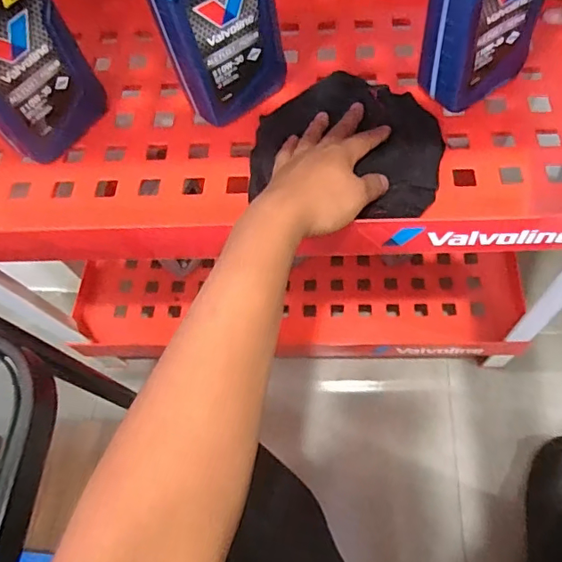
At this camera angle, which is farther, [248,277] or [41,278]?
[41,278]

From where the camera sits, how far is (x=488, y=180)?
453mm

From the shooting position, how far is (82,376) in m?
0.48

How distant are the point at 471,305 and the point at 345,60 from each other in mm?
425

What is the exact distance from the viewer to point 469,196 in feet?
1.47

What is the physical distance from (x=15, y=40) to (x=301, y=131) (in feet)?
0.85

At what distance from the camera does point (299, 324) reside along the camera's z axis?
799 millimetres

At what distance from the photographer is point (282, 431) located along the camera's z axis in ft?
2.64

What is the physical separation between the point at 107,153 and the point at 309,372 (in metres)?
0.48

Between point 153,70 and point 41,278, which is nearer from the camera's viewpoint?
point 153,70

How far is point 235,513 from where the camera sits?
1.024ft

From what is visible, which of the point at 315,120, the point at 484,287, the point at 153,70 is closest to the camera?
the point at 315,120

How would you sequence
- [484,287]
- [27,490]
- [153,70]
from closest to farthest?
[27,490] → [153,70] → [484,287]

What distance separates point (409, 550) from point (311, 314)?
0.37m

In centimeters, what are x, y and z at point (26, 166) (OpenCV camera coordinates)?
(-25.6, -11.8, 52.2)

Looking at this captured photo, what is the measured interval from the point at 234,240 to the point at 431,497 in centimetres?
60.6

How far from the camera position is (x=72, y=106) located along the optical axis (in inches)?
19.83

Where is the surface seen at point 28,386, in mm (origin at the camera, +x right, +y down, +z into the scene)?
(-162, 67, 346)

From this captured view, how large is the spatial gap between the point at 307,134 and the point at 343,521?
0.58 metres

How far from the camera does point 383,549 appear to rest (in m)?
0.75

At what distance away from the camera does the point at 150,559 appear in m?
0.28

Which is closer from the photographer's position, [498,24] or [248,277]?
[248,277]

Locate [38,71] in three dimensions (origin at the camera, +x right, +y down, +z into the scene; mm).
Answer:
(-217, -190, 456)
